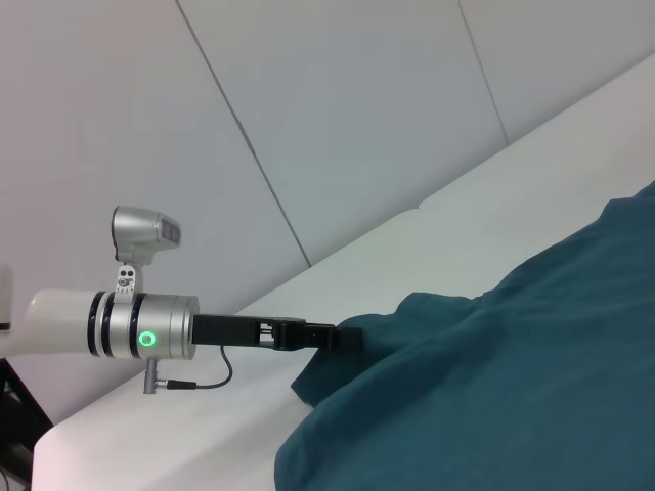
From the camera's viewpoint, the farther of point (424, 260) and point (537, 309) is point (424, 260).
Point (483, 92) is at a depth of 971 mm.
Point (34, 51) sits 735 mm from the camera.
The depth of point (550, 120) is 1002 mm.
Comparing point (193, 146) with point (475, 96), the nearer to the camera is point (193, 146).
